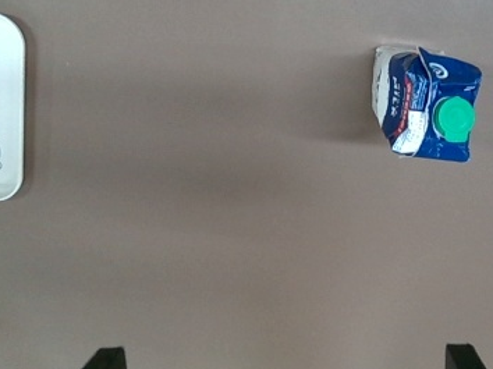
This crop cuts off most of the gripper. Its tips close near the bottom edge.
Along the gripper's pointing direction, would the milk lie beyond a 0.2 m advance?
yes
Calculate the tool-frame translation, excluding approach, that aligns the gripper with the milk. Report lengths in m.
right by 0.094 m, then up by 0.071 m
